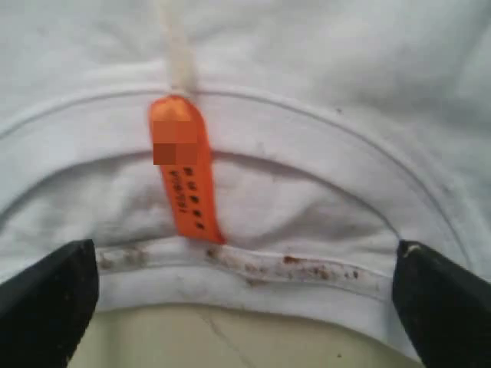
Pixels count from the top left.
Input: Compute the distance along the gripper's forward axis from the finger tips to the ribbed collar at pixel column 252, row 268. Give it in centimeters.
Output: Approx. 1.1 centimeters.
